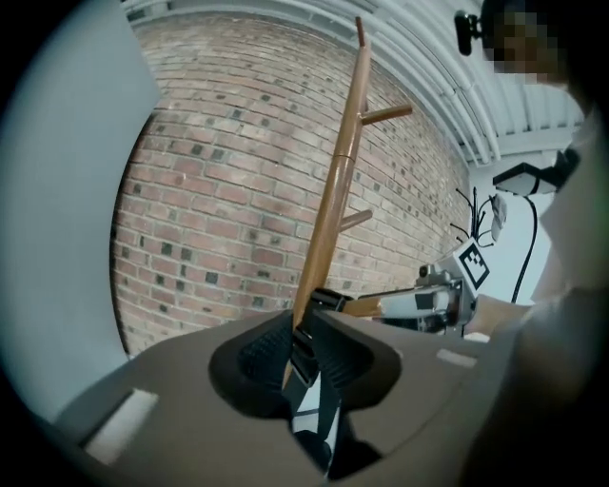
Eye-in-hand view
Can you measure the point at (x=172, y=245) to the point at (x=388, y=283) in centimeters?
96.8 centimetres
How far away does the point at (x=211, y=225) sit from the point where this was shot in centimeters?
42.2 centimetres
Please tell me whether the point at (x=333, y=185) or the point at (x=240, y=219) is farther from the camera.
the point at (x=240, y=219)
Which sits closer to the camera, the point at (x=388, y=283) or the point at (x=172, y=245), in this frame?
the point at (x=172, y=245)
